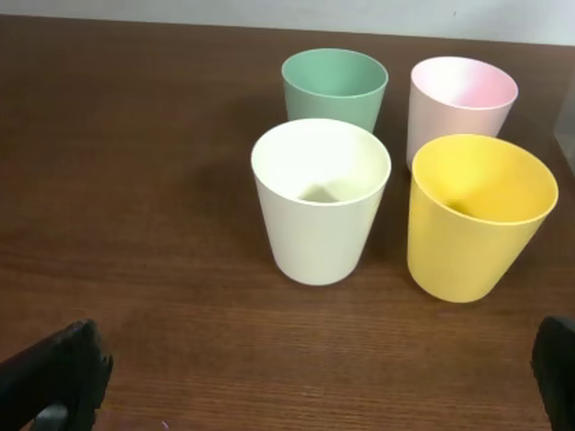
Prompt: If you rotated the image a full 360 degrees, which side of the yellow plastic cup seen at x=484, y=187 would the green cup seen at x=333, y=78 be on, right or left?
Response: left

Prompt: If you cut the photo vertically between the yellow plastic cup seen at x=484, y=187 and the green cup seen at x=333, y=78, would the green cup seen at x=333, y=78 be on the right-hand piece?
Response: no

